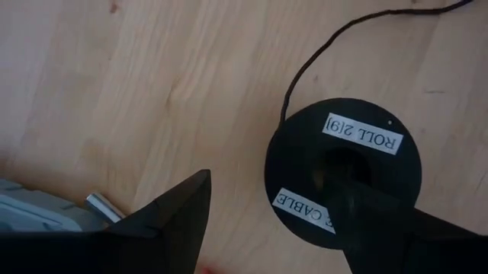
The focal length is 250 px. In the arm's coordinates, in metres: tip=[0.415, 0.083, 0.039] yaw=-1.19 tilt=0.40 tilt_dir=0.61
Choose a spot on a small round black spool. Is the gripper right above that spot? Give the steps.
Small round black spool: pixel (309, 153)
Where the gripper would land: (268, 181)
Offset right in the picture: about 0.017 m
Offset up in the picture: about 0.013 m
Picture right, in the arm's axes = (cos(yaw), sin(yaw)) = (cos(-1.19), sin(-1.19)) = (0.372, -0.928)
Picture up, in the arm's axes = (-sin(yaw), cos(yaw)) = (0.928, 0.372)
Move = offset right * picture right + offset up * picture up = 0.017 * (0.372, -0.928) + 0.013 * (0.928, 0.372) = (0.018, -0.011) m
Goal = tip + move = (0.415, 0.083) + (0.018, -0.011) = (0.433, 0.072) m
Distance to move = sqrt(0.018^2 + (-0.011)^2) = 0.021 m
Lined up (within 0.02 m)? 0.021 >= 0.02, so no
